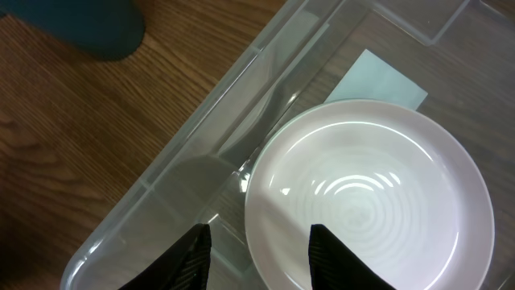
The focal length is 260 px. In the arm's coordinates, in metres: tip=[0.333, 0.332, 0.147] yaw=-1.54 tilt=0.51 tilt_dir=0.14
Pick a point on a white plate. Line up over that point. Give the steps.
White plate: at (365, 171)
Spot straight below the gripper: (264, 197)
Offset right in the picture ~ 0.089 m
Offset up in the picture ~ 0.022 m
Picture right, in the arm's axes = (cos(yaw), sin(yaw)) = (cos(-1.54), sin(-1.54)) = (0.031, -1.000)
Picture up, in the arm's axes = (-sin(yaw), cos(yaw)) = (1.000, 0.031)
Move = offset right * picture right + offset up * picture up = 0.089 * (0.031, -1.000) + 0.022 * (1.000, 0.031) = (0.025, -0.088) m
Goal = tip + move = (0.333, 0.332) + (0.025, -0.088) = (0.358, 0.244) m
Distance to move = sqrt(0.025**2 + (-0.088)**2) = 0.091 m
Lined up already (within 0.02 m)? 0.091 >= 0.02, so no
